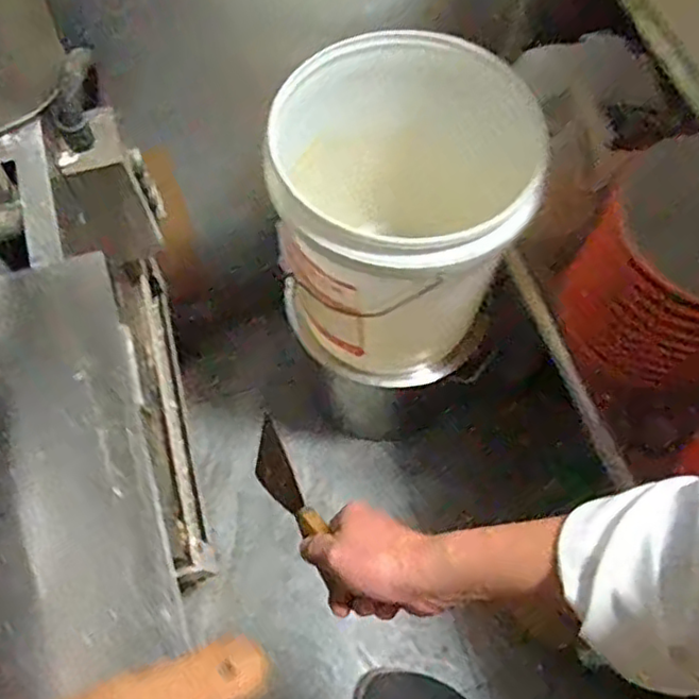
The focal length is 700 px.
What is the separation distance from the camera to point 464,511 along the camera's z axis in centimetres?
115.7

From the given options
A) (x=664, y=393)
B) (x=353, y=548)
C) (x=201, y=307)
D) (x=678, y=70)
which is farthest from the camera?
(x=201, y=307)

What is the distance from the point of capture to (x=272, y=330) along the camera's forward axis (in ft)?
3.89

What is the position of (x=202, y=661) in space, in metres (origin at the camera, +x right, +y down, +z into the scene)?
(-0.091, 0.192, 0.431)

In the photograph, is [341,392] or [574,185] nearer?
[574,185]

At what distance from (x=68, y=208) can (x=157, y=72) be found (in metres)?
0.38

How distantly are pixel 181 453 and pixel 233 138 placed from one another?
484 mm

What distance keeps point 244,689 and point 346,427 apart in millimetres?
772

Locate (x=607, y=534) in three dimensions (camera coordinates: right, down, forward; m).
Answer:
(0.134, 0.097, 0.365)

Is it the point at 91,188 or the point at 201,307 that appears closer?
the point at 91,188

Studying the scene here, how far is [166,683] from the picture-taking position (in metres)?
0.42

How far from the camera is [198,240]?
1.13 m

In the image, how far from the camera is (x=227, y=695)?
426 millimetres

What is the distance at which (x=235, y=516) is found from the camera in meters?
1.18

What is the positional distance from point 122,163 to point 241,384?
54.2cm

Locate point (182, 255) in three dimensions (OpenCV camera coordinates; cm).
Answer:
(-27.3, -15.3, 114.2)

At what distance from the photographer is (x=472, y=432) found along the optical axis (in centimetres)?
111.8

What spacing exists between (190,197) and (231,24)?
267mm

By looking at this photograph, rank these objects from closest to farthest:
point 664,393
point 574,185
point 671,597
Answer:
point 671,597 < point 664,393 < point 574,185

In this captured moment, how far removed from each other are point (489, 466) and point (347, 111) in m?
0.60

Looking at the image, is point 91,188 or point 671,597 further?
point 91,188

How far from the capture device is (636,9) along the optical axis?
2.009 ft

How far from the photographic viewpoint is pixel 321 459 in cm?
121.5
